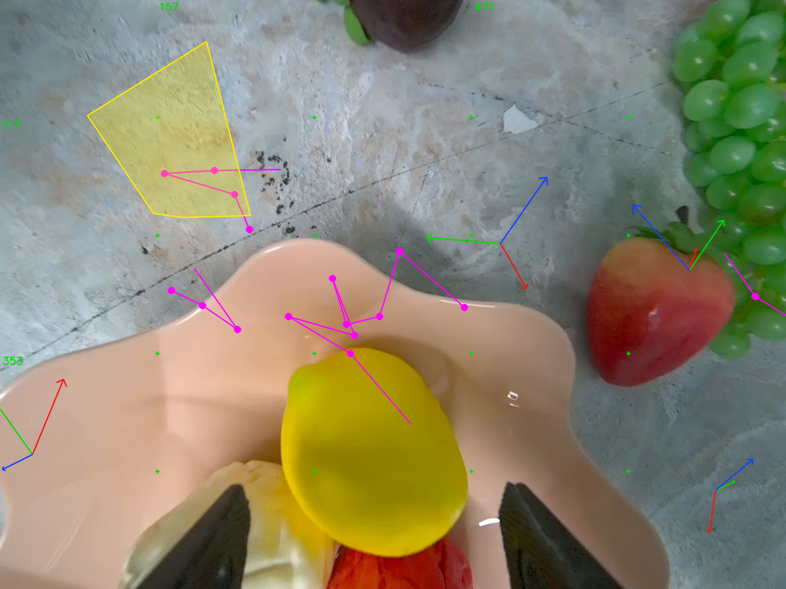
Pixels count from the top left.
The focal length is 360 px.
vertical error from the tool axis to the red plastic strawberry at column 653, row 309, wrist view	0.7 cm up
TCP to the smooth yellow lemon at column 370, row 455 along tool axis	2.1 cm
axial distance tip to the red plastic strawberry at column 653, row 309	8.5 cm
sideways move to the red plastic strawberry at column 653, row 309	13.1 cm to the right
